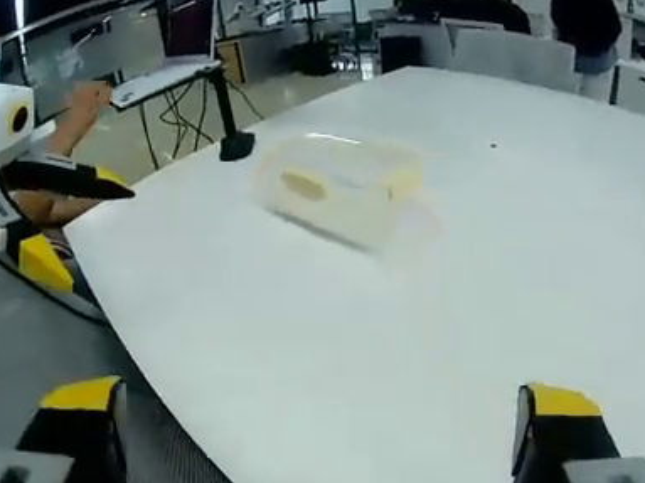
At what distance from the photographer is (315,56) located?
14.439ft

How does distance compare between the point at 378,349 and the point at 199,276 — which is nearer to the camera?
the point at 378,349

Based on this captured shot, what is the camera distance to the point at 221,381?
0.264 metres

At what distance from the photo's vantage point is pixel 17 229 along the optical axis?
18.0 centimetres

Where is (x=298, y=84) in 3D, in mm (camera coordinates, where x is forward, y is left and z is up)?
(4062, 287, 1921)

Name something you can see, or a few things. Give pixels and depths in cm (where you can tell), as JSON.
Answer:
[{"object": "stand", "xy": [226, 111], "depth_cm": 98.1}, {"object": "container", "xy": [341, 187]}]

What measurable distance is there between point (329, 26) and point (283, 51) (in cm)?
78.2

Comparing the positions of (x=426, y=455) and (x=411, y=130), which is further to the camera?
(x=411, y=130)

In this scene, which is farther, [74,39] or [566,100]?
[74,39]

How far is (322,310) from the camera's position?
31.6cm

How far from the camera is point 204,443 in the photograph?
219mm

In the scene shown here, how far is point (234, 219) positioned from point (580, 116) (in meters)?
0.797

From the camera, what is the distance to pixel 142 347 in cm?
29.5

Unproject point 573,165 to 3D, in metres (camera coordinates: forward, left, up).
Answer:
(0.465, -0.411, 0.114)

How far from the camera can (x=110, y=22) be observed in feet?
12.759

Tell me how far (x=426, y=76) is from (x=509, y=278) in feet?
2.905

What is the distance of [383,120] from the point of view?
691 mm

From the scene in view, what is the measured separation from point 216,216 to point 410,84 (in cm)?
73.2
